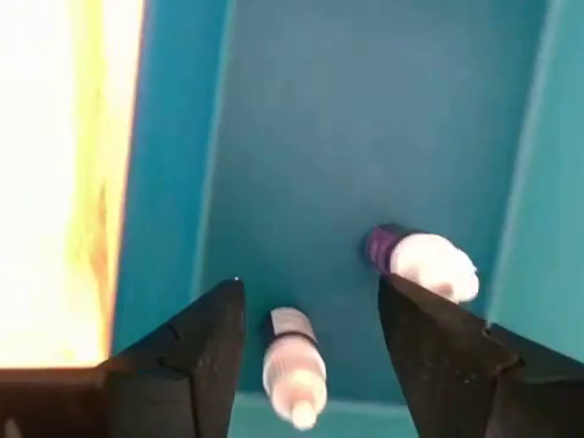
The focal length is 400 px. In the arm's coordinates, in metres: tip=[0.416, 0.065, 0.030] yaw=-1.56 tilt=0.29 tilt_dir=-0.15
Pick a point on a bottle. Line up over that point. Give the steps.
Bottle: at (293, 365)
Spot straight below the gripper: (305, 268)
Error right in the image: about -0.006 m
Error up in the image: about -0.020 m
Image right, in the arm's axes = (cos(yaw), sin(yaw)) = (cos(-1.56), sin(-1.56)) = (0.011, -1.000)
Image up, in the arm's axes = (-sin(yaw), cos(yaw)) = (1.000, 0.011)
Move = error right * image right + error up * image up = -0.006 * (0.011, -1.000) + (-0.020) * (1.000, 0.011) = (-0.020, 0.006) m
Goal = tip + move = (0.416, 0.065) + (-0.020, 0.006) = (0.396, 0.071) m
Distance to move = sqrt((-0.020)^2 + 0.006^2) = 0.021 m
Lined up before the move (within 0.02 m)? 0.021 >= 0.02, so no
